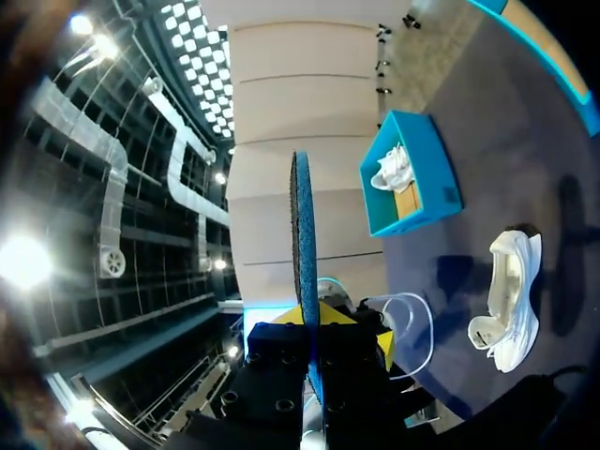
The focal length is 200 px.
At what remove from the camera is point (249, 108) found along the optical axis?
1915 mm

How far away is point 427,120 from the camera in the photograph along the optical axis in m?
0.447

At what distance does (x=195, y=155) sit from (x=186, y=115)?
1.327 meters

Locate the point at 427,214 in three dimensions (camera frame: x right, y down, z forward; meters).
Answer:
(0.279, -0.040, 0.422)

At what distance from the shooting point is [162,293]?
143.12 inches

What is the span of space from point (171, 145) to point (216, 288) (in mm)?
4608

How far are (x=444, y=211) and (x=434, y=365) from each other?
1.741ft

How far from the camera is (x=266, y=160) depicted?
6.554 feet

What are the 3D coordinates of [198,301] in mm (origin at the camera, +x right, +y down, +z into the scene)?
(-3504, 2153, 5015)

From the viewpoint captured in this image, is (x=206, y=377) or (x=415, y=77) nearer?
(x=415, y=77)

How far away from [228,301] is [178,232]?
106.97 inches

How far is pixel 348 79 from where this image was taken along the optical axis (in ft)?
6.097

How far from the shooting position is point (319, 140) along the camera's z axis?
7.039 ft

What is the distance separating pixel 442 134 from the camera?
1.370 ft

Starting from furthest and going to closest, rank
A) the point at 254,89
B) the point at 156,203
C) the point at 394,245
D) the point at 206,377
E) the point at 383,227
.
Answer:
1. the point at 206,377
2. the point at 156,203
3. the point at 254,89
4. the point at 394,245
5. the point at 383,227

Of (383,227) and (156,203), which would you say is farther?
(156,203)

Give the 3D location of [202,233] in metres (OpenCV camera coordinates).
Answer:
(-3.337, 0.094, 5.325)

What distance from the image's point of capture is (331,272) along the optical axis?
199.2 centimetres

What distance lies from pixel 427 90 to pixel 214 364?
781.6 centimetres

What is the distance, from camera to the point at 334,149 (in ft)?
6.853

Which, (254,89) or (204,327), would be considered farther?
(204,327)

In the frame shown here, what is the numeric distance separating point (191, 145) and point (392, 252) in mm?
5999

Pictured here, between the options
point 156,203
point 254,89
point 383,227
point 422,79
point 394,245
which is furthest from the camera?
point 156,203
